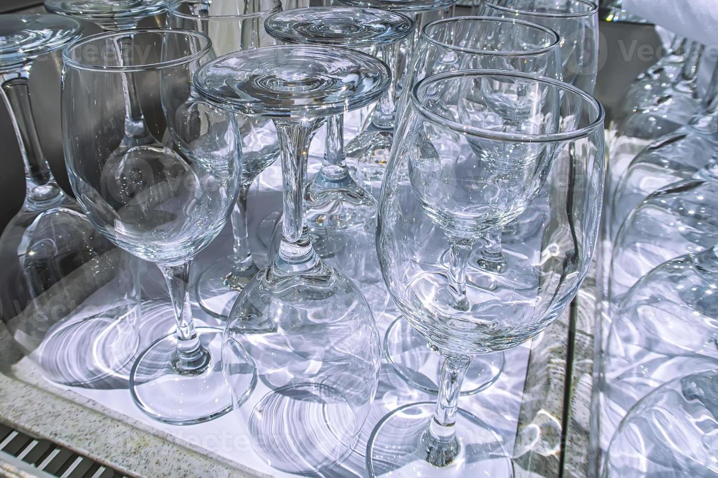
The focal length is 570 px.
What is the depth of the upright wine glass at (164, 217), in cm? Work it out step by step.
Edges: (149, 29), (149, 415)
Real span ≈ 22.4 cm
Span in pixels = 415 - 29 = 386 px
Distance = focal length · real span / span in pixels = 570 · 22.4 / 386 = 33.1 cm
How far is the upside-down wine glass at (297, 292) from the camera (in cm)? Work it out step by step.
Edges: (291, 44), (291, 473)
Real span ≈ 24.8 cm
Span in pixels = 473 - 44 = 429 px
Distance = focal length · real span / span in pixels = 570 · 24.8 / 429 = 33.0 cm
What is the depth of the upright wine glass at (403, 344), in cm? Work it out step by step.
Edges: (493, 17), (419, 390)
Real span ≈ 25.1 cm
Span in pixels = √((493 - 419)² + (390 - 17)²) = 380 px
Distance = focal length · real span / span in pixels = 570 · 25.1 / 380 = 37.6 cm
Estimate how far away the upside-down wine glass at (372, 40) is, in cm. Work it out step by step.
Edges: (265, 27), (414, 27)
Real span ≈ 11.4 cm
Span in pixels = 414 - 265 = 149 px
Distance = focal length · real span / span in pixels = 570 · 11.4 / 149 = 43.6 cm
